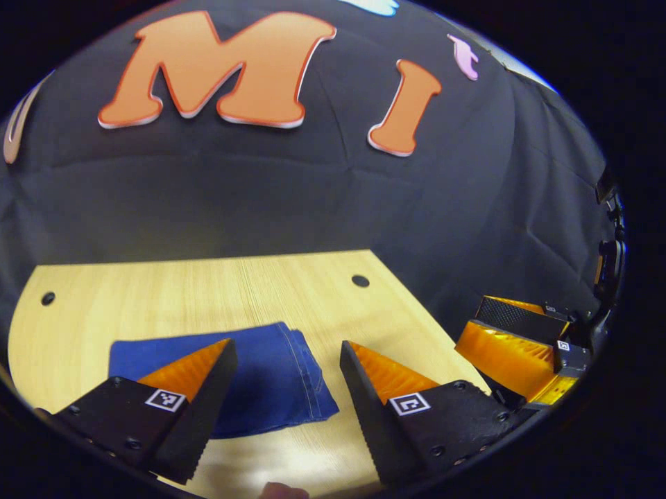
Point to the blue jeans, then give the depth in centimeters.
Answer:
(257, 381), 26.4 centimeters

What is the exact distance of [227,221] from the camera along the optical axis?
402 millimetres

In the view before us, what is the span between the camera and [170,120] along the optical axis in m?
0.217

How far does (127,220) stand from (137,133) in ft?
0.602

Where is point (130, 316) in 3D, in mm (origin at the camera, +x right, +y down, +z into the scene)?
(-309, 122, 223)

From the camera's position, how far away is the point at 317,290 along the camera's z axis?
1.749ft

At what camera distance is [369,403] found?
0.084 metres

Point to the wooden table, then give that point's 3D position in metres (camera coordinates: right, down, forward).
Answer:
[181, 298], at (-0.260, 0.098, 0.311)

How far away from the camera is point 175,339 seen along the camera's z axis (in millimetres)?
251

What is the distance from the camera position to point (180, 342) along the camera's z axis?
0.251m

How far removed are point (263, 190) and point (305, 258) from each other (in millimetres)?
270

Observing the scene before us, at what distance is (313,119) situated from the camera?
33.5cm

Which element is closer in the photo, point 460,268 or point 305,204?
point 305,204

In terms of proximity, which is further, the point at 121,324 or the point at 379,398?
the point at 121,324

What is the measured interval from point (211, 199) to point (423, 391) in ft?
1.383

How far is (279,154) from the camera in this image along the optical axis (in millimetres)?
362

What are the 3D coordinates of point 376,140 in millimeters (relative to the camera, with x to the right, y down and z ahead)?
(102, -260, 414)

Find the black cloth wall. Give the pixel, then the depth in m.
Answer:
(263, 202), 0.418 m

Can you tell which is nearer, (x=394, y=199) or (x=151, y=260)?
(x=151, y=260)

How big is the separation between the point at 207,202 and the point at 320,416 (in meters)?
0.461
